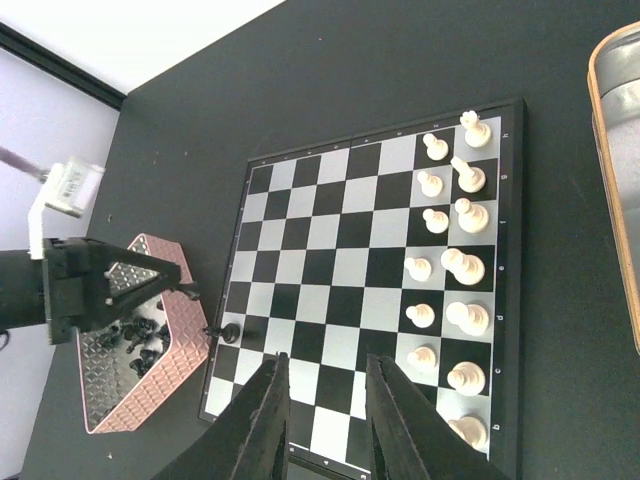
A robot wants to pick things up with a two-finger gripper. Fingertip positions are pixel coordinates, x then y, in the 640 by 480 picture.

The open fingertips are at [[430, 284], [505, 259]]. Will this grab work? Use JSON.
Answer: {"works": true}

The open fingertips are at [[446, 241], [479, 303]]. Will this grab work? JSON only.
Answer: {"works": true}

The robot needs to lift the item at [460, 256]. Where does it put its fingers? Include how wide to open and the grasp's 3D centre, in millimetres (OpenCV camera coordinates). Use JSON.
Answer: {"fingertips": [[456, 294], [479, 245]], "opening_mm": 35, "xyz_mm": [98, 18, 250]}

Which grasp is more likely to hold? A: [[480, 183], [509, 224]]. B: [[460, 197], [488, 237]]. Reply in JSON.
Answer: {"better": "B", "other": "slips"}

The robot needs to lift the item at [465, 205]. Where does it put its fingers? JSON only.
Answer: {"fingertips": [[437, 200], [509, 237]]}

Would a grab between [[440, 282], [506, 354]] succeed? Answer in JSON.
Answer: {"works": false, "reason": "blocked"}

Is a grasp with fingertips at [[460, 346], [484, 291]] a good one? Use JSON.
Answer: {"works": true}

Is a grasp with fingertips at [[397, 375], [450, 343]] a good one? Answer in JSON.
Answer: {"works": true}

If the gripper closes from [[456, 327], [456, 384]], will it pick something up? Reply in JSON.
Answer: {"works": false, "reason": "misses"}

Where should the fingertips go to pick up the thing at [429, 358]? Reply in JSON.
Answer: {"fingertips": [[402, 374], [443, 342]]}

